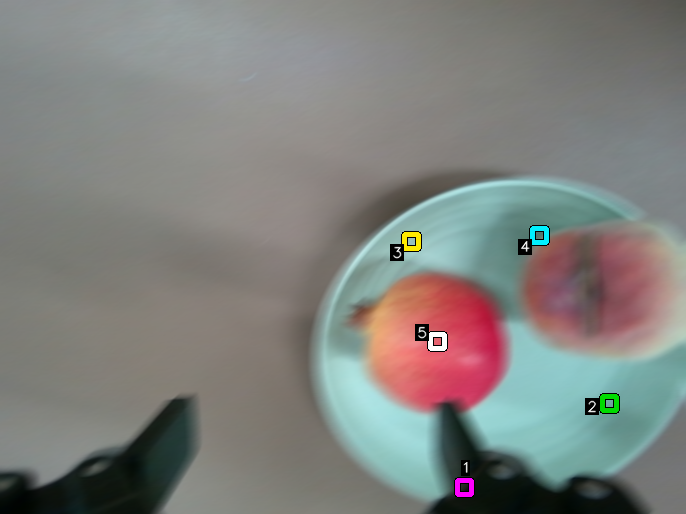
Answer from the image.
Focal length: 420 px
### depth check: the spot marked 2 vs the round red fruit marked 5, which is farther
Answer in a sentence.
As for the spot marked 2 and the round red fruit marked 5, the farther away is the spot marked 2.

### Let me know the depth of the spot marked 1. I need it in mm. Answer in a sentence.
Along the camera's viewing axis, the spot marked 1 is 98 millimeters out.

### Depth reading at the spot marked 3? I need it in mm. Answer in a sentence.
The z-distance from the camera to the spot marked 3 is 252 millimeters.

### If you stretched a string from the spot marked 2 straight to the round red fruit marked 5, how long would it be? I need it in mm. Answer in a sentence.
In the real scene, the spot marked 2 and the round red fruit marked 5 are separated by 159 millimeters, point to point.

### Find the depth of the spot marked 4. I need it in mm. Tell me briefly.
The spot marked 4 is at a depth of 250 millimeters.

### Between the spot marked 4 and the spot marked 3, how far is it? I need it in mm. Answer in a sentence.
The spot marked 3 and the spot marked 4 are 78 millimeters apart.

